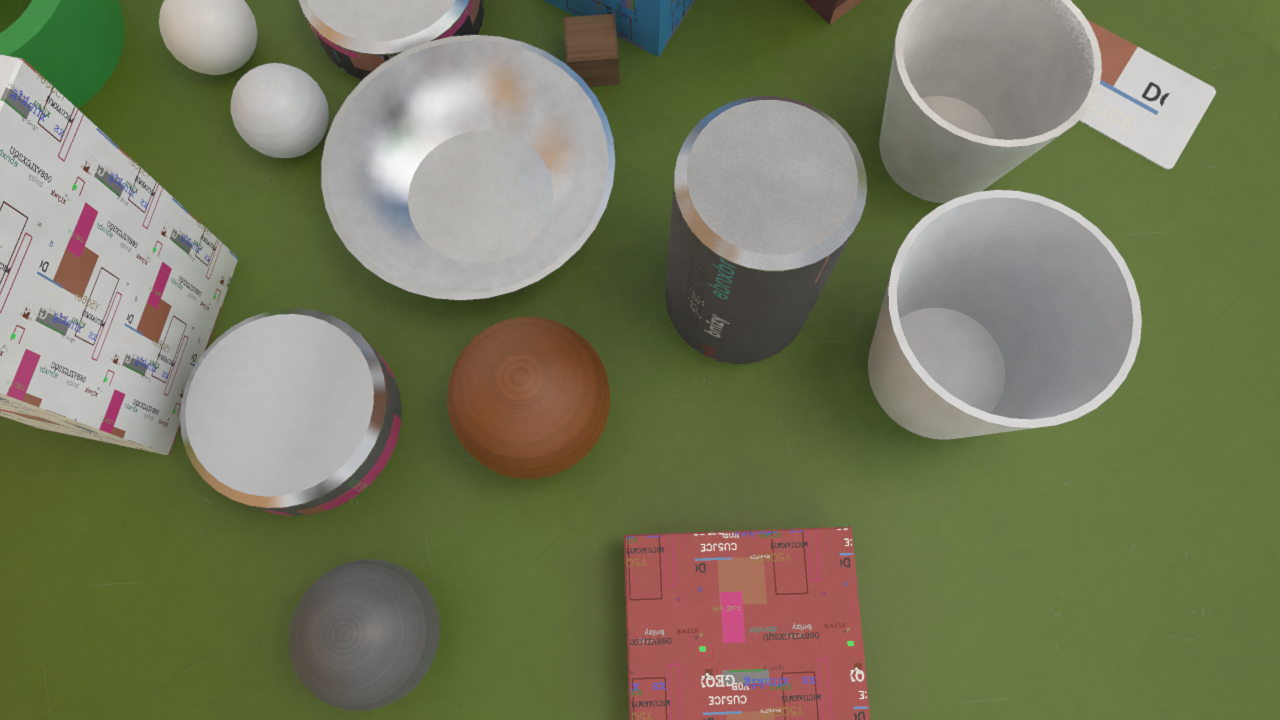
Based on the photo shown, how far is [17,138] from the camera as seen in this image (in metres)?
0.288

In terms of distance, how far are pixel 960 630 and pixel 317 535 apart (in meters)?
0.277

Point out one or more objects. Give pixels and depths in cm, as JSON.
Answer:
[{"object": "ball", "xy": [364, 635], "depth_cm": 33.7}]

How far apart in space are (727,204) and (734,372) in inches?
4.93

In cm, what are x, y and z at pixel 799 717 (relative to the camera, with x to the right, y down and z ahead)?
(6.1, 13.7, 35.6)

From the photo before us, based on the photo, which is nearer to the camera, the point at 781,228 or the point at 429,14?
the point at 781,228

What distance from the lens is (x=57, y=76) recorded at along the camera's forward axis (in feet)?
1.437

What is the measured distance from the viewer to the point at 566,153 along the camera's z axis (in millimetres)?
439

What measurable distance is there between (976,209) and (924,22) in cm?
10.3

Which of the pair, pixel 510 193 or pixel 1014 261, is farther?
pixel 510 193

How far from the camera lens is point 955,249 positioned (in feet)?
1.247

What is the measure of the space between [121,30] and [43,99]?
205 mm

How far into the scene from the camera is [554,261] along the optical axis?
1.330 ft

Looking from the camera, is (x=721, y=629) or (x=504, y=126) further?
(x=504, y=126)

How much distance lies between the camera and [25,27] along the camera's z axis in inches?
16.40

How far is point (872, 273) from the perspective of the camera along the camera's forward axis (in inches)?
17.15

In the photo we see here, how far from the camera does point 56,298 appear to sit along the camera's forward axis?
319 mm

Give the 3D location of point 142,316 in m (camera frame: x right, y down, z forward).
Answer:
(-0.198, -0.017, 0.371)
